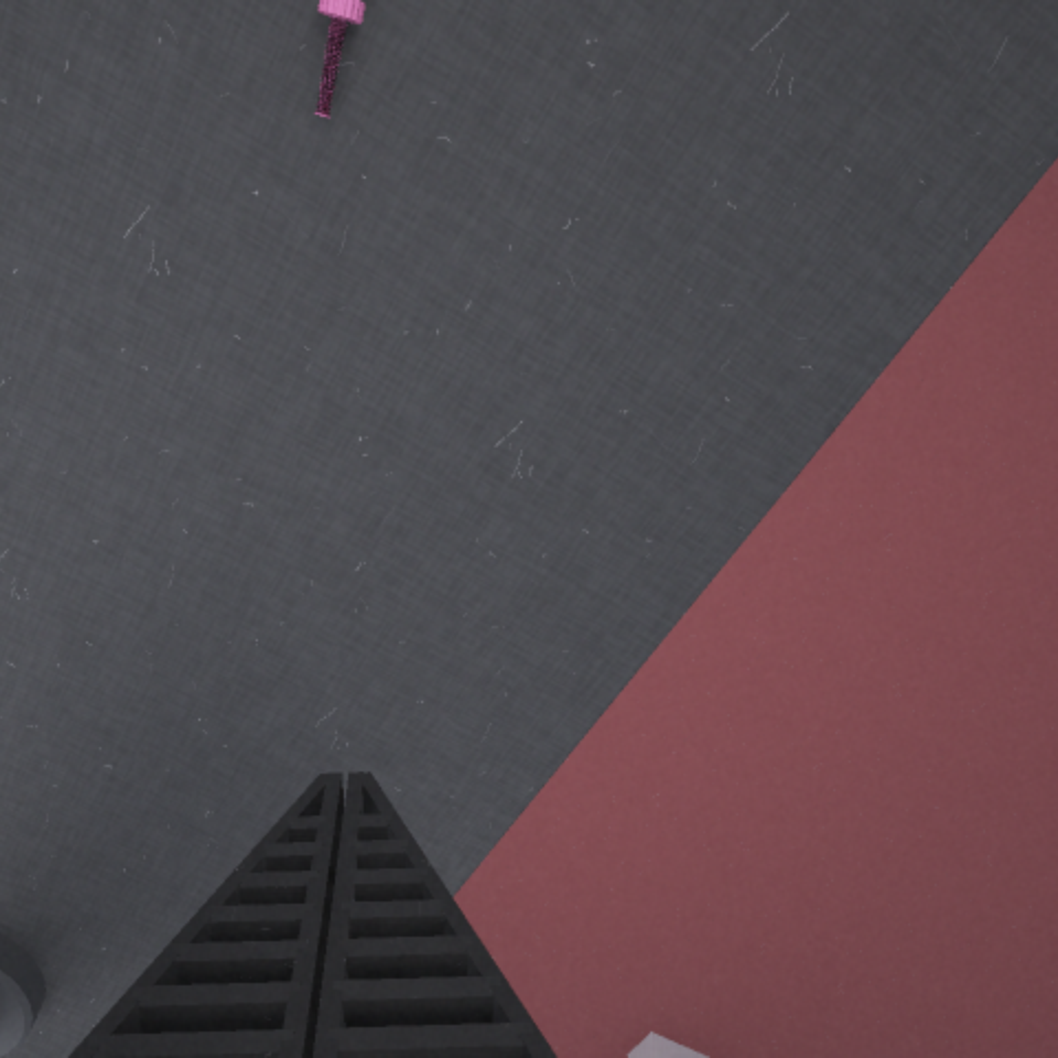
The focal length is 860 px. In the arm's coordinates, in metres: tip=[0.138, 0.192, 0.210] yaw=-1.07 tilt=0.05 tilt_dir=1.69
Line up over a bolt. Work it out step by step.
Bolt: at (333, 51)
Where the gripper would land: (409, 379)
Offset right in the image ≈ -0.021 m
Offset up in the image ≈ 0.111 m
Image right, in the arm's axes = (cos(yaw), sin(yaw)) = (cos(-1.07), sin(-1.07)) = (0.480, -0.877)
Image up, in the arm's axes = (-sin(yaw), cos(yaw)) = (0.877, 0.480)
Move = offset right × image right + offset up × image up = -0.021 × (0.480, -0.877) + 0.111 × (0.877, 0.480) = (0.087, 0.072) m
Target = tip + move = (0.138, 0.192) + (0.087, 0.072) = (0.225, 0.264) m
Length of the move = √(0.087² + 0.072²) = 0.113 m
Lined up before the move (within 0.02 m)? 0.113 ≥ 0.02, so no
